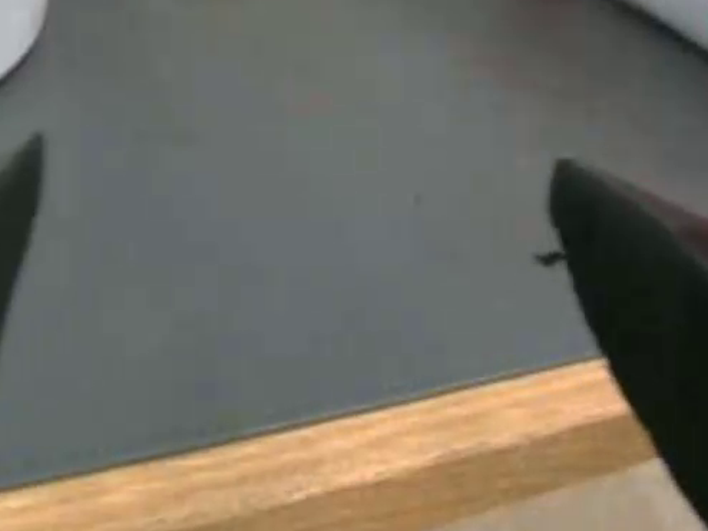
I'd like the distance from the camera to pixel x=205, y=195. Roughly 221 mm from the viewpoint.
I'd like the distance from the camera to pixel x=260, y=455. Roughly 165 mm from the viewpoint.
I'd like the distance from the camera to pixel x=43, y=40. Roughly 256 mm from the viewpoint.
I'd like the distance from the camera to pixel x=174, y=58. Roughly 276 mm from the viewpoint.
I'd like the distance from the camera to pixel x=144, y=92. Roughly 252 mm from the viewpoint.
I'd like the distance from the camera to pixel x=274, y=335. Roughly 190 mm from the viewpoint.
